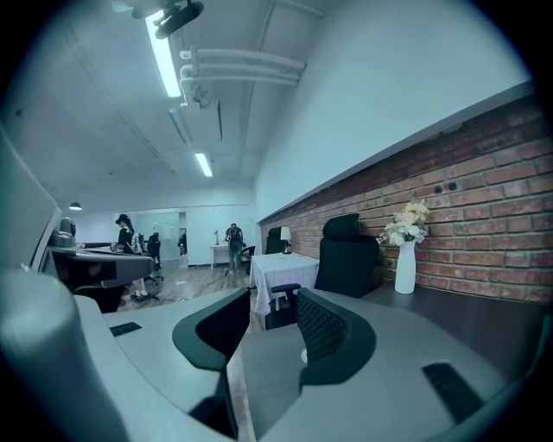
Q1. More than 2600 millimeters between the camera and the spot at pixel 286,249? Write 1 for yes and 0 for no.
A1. 0

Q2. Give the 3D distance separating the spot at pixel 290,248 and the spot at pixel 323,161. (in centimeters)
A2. 125.5

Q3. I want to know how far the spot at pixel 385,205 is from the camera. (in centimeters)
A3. 61.1

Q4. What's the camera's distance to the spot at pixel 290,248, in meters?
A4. 1.851

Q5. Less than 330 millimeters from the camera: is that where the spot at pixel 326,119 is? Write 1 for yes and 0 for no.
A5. 0

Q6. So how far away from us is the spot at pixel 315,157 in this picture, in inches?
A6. 39.3

